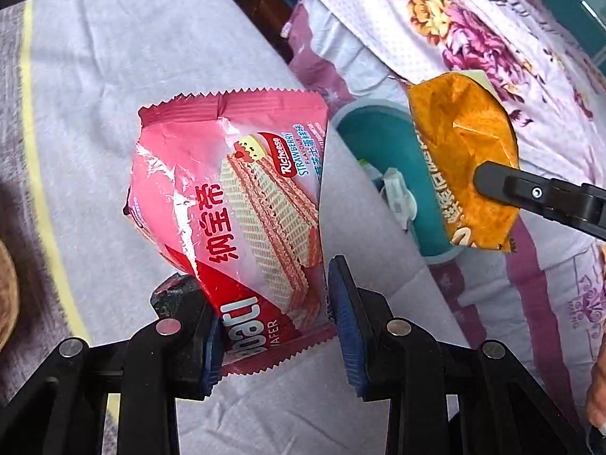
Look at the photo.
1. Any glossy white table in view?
no
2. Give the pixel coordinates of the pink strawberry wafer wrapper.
(x=237, y=202)
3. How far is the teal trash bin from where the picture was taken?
Close to 0.497 metres.
